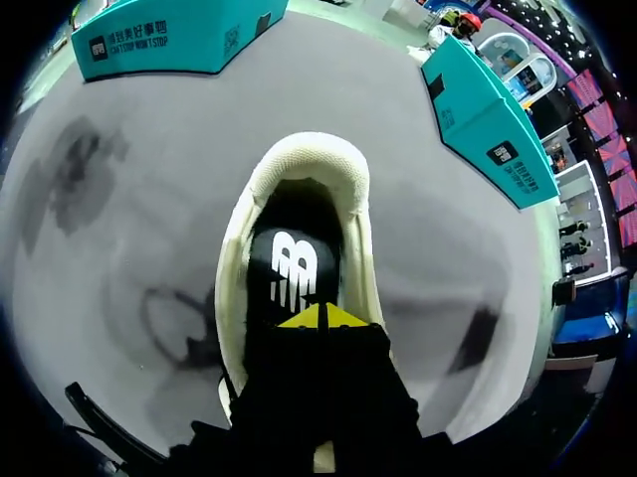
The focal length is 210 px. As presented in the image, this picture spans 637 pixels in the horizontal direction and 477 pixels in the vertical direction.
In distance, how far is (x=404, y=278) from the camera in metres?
0.21

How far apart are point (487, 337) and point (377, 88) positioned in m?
0.45

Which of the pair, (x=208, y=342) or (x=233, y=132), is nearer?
(x=208, y=342)

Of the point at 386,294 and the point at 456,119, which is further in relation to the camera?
the point at 456,119

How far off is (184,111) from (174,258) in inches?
6.49

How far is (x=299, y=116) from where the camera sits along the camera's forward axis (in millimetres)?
217

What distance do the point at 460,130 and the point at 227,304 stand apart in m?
0.37

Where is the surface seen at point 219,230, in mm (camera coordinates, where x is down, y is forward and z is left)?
(1, 162, 87)

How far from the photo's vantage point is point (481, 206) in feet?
0.97

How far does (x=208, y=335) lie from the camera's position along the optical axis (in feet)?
0.45

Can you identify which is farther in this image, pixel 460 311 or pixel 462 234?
pixel 462 234

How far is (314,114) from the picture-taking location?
0.735ft

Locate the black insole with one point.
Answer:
(294, 269)

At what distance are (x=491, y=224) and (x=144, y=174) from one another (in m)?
0.51

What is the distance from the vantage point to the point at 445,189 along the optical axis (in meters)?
0.27

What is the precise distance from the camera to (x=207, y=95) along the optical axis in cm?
18.7

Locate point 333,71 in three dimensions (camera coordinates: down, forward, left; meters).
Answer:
(-0.247, 0.262, -0.017)

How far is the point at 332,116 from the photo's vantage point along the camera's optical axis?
9.14 inches
